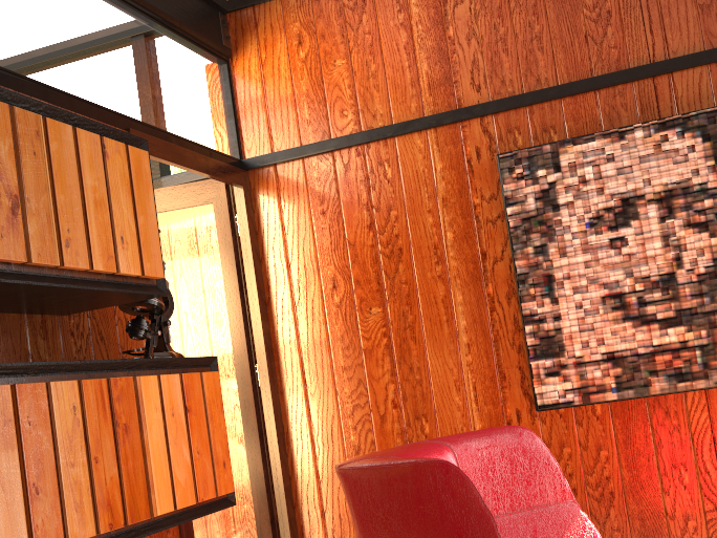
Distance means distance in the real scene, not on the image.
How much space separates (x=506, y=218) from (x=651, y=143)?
520 millimetres

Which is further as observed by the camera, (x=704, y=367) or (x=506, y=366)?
(x=506, y=366)

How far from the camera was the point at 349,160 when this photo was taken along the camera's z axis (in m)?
3.37

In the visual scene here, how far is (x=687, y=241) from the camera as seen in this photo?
9.42 feet

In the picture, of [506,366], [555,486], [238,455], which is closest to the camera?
[555,486]

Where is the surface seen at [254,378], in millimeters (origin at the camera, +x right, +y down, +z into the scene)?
(-380, 399, 3409)

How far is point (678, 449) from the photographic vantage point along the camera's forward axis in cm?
289

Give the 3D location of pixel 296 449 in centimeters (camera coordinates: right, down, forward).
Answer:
(-23, 66, 337)

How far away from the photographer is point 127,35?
9.73ft

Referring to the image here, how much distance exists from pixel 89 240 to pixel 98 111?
817 millimetres

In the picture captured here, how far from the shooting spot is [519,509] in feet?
5.39

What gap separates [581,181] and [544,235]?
209 mm

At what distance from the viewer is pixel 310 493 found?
10.9 feet

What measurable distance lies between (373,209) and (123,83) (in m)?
0.95

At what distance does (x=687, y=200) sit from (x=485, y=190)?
2.20 feet

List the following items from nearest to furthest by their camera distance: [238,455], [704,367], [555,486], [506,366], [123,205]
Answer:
[555,486]
[123,205]
[704,367]
[506,366]
[238,455]

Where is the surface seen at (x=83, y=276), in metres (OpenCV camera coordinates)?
(-0.58, 0.02, 2.01)

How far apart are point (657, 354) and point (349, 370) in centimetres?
107

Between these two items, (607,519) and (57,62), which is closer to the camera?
(57,62)

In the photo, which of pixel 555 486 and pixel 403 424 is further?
pixel 403 424

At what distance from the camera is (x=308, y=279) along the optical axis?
11.1 ft

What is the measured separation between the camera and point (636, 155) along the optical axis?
2.95 metres

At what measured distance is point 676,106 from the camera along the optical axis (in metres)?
2.98
